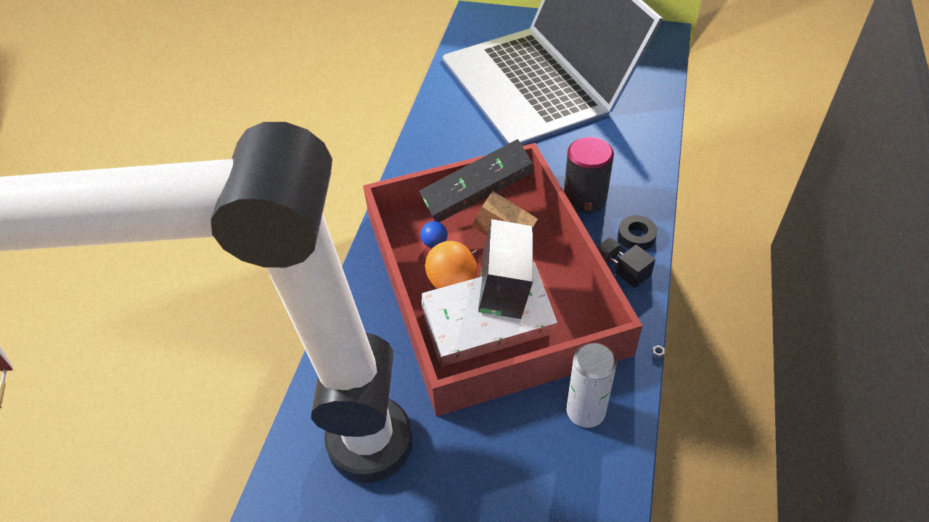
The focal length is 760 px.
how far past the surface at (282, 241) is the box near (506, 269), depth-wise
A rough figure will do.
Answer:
about 0.4m
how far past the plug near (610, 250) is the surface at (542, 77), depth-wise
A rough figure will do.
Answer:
about 0.3m
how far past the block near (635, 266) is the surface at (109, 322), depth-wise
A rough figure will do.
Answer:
about 0.9m
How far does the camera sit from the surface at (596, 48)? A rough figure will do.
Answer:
about 1.4m
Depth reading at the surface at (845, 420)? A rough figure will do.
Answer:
about 1.3m
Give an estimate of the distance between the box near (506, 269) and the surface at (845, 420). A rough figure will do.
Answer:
about 0.7m
